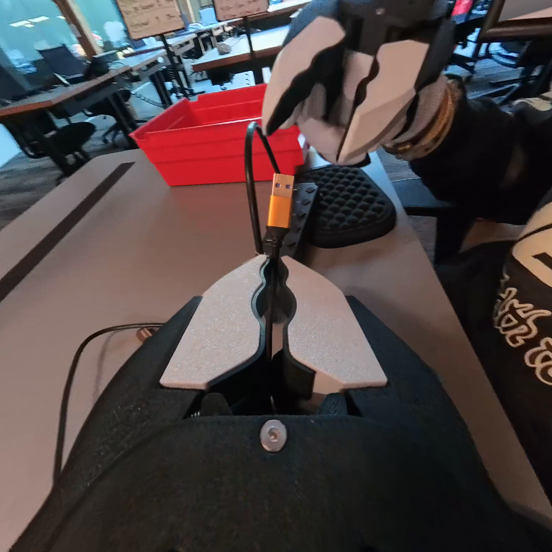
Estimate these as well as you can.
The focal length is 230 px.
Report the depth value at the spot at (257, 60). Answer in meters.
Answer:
1.316 meters.
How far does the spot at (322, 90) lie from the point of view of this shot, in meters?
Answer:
0.171 meters.
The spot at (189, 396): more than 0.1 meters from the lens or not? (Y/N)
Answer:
N.
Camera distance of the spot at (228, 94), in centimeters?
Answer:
49.2 centimeters.
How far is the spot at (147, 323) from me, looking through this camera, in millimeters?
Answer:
254 millimeters.
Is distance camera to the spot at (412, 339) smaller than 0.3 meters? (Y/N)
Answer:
Y.
